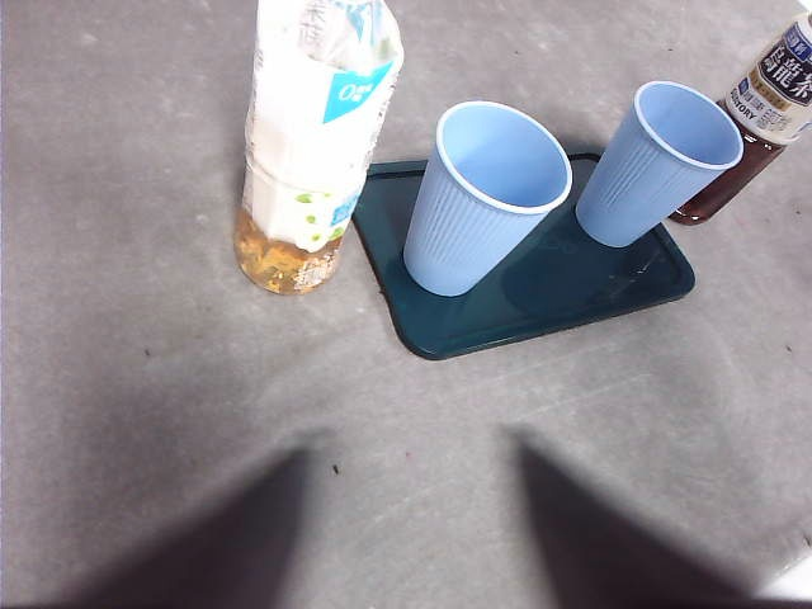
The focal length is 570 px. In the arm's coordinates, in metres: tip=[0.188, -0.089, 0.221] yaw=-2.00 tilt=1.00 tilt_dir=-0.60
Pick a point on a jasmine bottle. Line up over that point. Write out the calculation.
Jasmine bottle: at (312, 140)
Spot straight below the gripper: (314, 602)
Error right in the image ≈ -0.034 m
Error up in the image ≈ 0.163 m
Image right, in the arm's axes = (cos(yaw), sin(yaw)) = (cos(-2.00), sin(-2.00)) = (-0.416, -0.909)
Image up, in the arm's axes = (-sin(yaw), cos(yaw)) = (0.909, -0.416)
Move = error right × image right + error up × image up = -0.034 × (-0.416, -0.909) + 0.163 × (0.909, -0.416) = (0.162, -0.037) m
Goal = tip + move = (0.188, -0.089) + (0.162, -0.037) = (0.350, -0.126) m
Length of the move = √(0.162² + (-0.037)²) = 0.166 m
Lined up before moving (within 0.02 m)? 0.166 ≥ 0.02, so no
